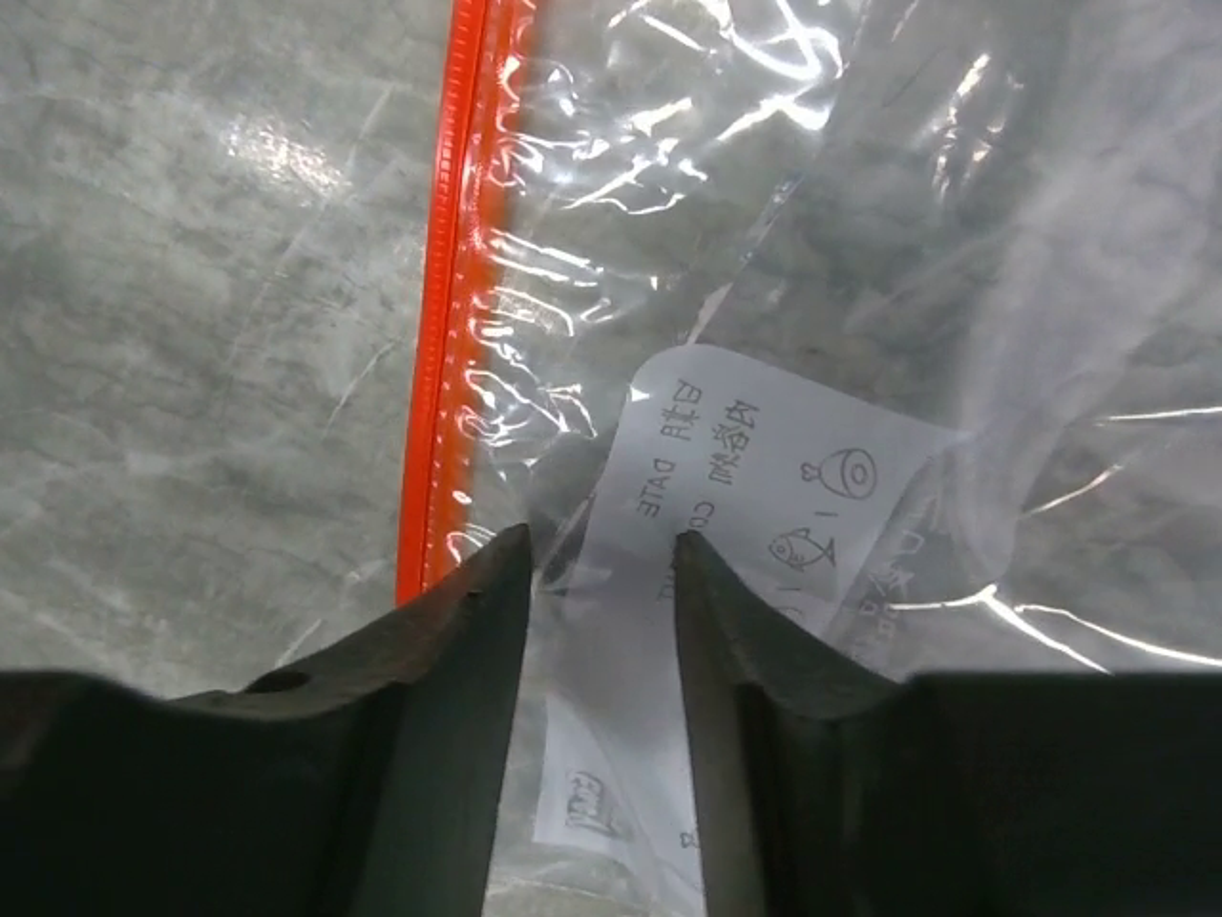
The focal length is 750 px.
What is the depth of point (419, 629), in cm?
9.4
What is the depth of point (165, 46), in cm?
12.8
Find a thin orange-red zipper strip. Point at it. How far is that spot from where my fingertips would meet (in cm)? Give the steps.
Where the fingertips would meet: pixel (598, 547), depth ~ 14.9 cm
Thin orange-red zipper strip: pixel (482, 86), depth ~ 12.4 cm
Ahead = object depth - fingertip depth = 12.4 - 14.9 = -2.5 cm
Right of the fingertips ~ -1.8 cm
Down from the fingertips ~ -7.9 cm
Distance = sqrt(ahead**2 + right**2 + down**2) = sqrt((-2.5)**2 + (-1.8)**2 + (-7.9)**2) = 8.5 cm
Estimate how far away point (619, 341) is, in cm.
13.8
